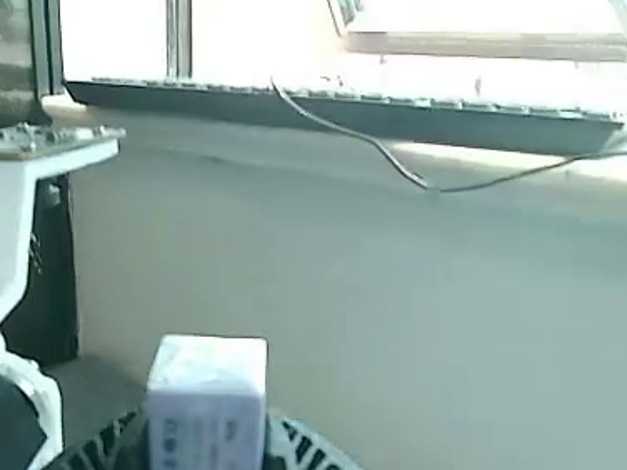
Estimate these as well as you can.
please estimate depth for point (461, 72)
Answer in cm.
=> Maybe 98.2 cm.
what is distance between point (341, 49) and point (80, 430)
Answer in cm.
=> Close to 66.3 cm.
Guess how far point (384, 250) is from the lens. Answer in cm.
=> Depth: 55.8 cm.
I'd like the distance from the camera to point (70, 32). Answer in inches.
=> Looks like 32.3 in.
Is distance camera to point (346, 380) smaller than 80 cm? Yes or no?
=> Yes
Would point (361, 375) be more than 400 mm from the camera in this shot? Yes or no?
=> Yes
